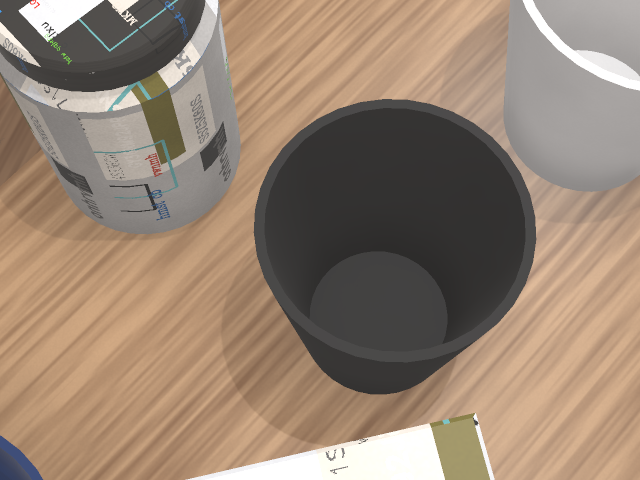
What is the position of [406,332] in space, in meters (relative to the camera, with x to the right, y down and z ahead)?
(0.031, 0.033, 0.389)

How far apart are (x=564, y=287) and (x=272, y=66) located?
144mm

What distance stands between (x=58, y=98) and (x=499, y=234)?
0.448 ft

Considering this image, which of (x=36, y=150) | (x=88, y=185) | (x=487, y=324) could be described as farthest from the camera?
(x=36, y=150)

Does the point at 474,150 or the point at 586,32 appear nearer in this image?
the point at 474,150

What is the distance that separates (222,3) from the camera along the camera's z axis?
1.450 ft

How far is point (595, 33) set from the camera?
1.378 ft

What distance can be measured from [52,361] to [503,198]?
6.90 inches

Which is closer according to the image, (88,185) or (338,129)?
(338,129)

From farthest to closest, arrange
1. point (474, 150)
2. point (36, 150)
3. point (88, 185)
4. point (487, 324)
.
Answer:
point (36, 150)
point (88, 185)
point (474, 150)
point (487, 324)

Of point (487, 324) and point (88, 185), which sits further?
point (88, 185)

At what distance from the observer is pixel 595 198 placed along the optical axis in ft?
1.351

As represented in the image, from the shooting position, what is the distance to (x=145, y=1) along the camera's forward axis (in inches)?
11.73

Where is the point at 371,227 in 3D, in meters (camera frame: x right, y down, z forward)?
(0.018, -0.004, 0.383)

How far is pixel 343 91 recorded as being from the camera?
0.428 metres

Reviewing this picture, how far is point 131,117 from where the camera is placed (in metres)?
0.315

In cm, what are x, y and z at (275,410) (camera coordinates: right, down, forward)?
(-1.6, 6.1, 38.3)

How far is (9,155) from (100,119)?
120 mm

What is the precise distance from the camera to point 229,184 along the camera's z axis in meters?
0.405

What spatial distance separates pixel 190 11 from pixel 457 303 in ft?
0.469

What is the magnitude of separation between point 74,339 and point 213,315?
0.051 m

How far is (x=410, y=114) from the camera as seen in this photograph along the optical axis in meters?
0.321

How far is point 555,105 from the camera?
13.78 inches
